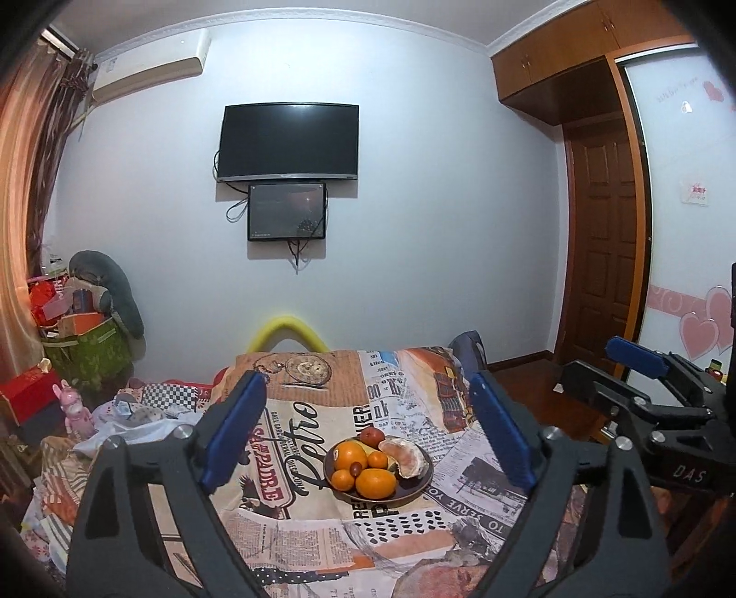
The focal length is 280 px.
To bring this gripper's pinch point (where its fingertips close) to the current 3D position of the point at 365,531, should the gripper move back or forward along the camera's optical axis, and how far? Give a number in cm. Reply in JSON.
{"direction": "forward", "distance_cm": 17.8}

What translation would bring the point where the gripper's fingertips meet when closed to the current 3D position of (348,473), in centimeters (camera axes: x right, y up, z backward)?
(-3.1, -24.1, -24.9)

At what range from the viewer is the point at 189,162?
46.36 inches

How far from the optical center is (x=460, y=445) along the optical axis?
0.504 meters

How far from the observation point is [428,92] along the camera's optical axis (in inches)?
56.20

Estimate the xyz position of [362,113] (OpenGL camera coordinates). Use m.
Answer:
(-0.037, 1.041, -1.370)

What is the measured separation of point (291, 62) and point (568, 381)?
185.3cm

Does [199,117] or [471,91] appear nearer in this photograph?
[199,117]

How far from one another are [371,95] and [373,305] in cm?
125.3

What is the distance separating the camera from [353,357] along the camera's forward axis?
2.818 feet

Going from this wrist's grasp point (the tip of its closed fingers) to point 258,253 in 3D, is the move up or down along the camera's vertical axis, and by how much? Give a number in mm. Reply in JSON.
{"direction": "up", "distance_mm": 261}

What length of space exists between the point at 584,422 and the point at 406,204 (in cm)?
173.1

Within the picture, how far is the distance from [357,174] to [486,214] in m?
0.896

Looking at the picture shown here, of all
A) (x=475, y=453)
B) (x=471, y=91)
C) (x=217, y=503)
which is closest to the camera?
(x=217, y=503)

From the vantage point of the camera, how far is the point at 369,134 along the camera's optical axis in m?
1.408

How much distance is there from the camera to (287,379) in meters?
0.697

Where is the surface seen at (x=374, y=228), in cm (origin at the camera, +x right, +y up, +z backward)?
(3.0, 37.7, -152.7)

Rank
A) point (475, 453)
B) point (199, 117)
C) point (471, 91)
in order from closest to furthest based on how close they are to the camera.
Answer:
point (475, 453)
point (199, 117)
point (471, 91)

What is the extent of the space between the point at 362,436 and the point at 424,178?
1.458 m

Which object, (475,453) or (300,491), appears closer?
(300,491)

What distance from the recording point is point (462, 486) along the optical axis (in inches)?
15.65

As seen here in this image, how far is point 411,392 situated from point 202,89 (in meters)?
1.830

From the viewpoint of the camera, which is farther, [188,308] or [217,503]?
[188,308]

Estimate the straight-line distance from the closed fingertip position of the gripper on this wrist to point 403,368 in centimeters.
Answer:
68.2

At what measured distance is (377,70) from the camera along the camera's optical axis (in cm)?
132.0

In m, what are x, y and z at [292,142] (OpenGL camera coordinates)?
(-0.389, 0.780, -1.247)

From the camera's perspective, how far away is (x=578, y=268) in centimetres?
176.9
